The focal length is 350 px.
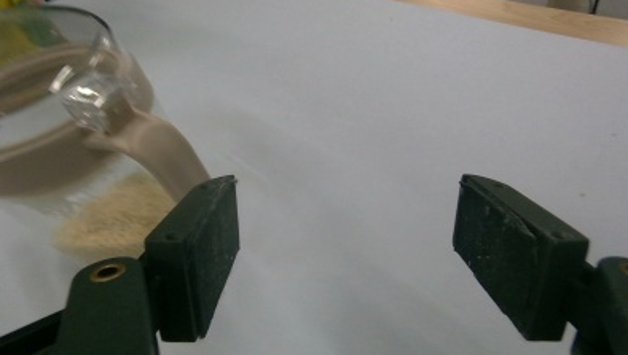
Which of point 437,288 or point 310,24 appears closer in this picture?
point 437,288

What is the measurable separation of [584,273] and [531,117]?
0.19 metres

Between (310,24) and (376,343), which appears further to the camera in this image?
(310,24)

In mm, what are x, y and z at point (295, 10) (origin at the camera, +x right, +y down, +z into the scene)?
(-20, -183, 379)

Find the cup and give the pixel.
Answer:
[54, 134]

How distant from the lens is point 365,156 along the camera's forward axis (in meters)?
0.22

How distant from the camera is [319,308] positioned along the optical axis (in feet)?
0.52

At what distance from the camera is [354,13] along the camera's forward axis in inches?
13.98

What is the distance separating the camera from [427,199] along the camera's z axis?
0.19 meters

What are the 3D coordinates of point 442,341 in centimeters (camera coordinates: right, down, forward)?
(5.4, 6.9, 14.2)

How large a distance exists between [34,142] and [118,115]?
0.096 ft

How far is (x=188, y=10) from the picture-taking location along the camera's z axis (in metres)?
0.42

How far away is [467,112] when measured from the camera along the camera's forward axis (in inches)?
9.21

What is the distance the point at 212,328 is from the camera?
161mm

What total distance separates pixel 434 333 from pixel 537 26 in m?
0.33

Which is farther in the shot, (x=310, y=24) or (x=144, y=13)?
(x=144, y=13)

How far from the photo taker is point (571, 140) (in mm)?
204

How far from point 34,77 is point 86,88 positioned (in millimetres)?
78
